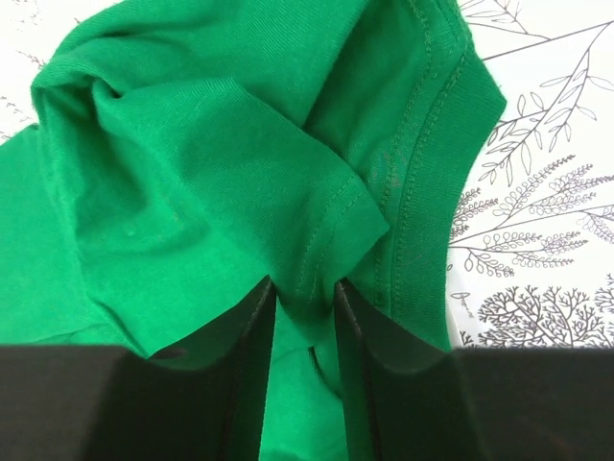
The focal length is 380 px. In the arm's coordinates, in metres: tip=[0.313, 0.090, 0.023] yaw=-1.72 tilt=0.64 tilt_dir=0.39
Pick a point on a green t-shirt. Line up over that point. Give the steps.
Green t-shirt: at (218, 144)
Spot straight below the gripper: (303, 283)
Gap right in the image ≈ -0.022 m
Gap up in the image ≈ 0.054 m
Image right, in the arm's axes = (cos(yaw), sin(yaw)) = (cos(-1.72), sin(-1.72)) = (-0.149, -0.989)
Image up, in the arm's axes = (-sin(yaw), cos(yaw)) = (0.989, -0.149)
Move = gap right * image right + gap up * image up = -0.022 * (-0.149, -0.989) + 0.054 * (0.989, -0.149) = (0.057, 0.014) m
Goal = tip + move = (0.313, 0.090) + (0.057, 0.014) = (0.370, 0.104) m
Length of the move = sqrt(0.057^2 + 0.014^2) = 0.059 m
Lined up to begin with (within 0.02 m)? 0.059 >= 0.02, so no
